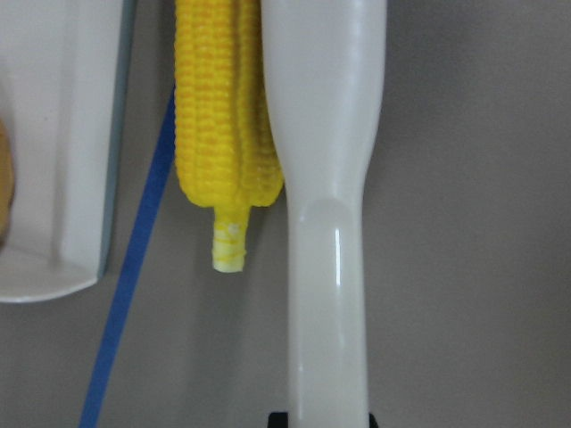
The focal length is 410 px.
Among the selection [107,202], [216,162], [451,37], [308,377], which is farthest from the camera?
[107,202]

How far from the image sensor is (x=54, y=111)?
20.5 cm

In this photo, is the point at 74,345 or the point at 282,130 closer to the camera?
the point at 282,130

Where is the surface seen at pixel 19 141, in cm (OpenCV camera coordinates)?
(-13.6, -3.6, 20.9)

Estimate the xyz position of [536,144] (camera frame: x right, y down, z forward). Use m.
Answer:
(0.122, -0.033, 0.201)

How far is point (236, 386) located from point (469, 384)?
13.0 cm

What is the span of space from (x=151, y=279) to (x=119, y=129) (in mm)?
80

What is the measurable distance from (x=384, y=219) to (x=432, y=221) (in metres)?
0.02

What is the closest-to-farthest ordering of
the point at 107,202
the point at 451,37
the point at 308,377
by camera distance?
the point at 308,377, the point at 451,37, the point at 107,202

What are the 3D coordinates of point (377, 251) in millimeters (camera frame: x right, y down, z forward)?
(48, 20, 215)

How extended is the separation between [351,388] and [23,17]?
21.9cm

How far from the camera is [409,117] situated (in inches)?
7.89

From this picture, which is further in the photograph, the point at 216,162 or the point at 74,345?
the point at 74,345

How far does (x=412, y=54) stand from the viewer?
0.20m

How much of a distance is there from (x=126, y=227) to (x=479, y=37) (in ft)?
0.65

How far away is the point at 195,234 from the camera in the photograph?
0.22 m

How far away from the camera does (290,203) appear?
0.12m

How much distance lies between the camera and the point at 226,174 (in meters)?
0.16

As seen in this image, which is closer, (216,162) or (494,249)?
(216,162)

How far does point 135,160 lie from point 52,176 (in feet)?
0.14

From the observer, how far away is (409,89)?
19.8 centimetres

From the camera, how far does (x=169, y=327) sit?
228 millimetres

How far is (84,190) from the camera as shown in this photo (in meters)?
0.21
